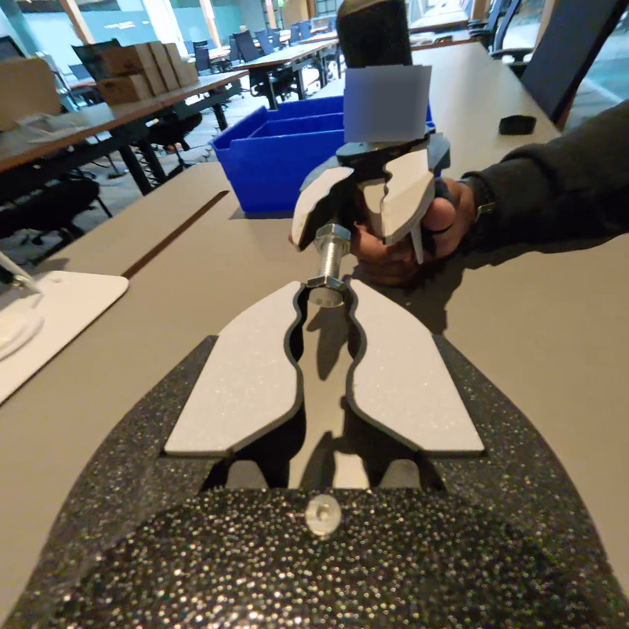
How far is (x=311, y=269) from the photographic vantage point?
1.100ft

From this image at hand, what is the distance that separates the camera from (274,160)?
1.270 feet

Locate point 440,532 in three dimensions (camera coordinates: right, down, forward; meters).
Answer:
(0.020, 0.035, 0.048)

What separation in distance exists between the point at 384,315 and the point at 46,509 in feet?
0.795

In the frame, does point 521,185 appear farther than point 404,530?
Yes

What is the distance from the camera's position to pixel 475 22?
368.5 cm

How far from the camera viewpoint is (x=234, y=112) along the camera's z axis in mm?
4776

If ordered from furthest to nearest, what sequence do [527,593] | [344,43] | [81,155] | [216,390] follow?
[81,155] > [344,43] > [216,390] > [527,593]

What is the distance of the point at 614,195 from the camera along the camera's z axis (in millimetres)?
268

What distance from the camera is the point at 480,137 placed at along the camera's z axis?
61.7 cm

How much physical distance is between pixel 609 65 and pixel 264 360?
6.043m

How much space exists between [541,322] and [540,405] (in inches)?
3.06

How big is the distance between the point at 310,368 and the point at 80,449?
0.172m

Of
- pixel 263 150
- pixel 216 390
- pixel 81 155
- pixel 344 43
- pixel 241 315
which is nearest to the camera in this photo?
pixel 216 390

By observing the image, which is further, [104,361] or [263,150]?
[263,150]

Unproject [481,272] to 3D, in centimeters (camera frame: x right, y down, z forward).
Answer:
(16.6, -4.2, 28.8)

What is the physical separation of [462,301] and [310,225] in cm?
16.7

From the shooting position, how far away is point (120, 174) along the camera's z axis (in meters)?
3.573

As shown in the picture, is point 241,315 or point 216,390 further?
point 241,315

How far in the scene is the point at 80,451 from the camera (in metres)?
0.221

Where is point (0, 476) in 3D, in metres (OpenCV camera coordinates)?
(-0.213, 0.110, 0.217)

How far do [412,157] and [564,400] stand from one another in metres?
0.186

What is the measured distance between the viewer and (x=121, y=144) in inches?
68.73
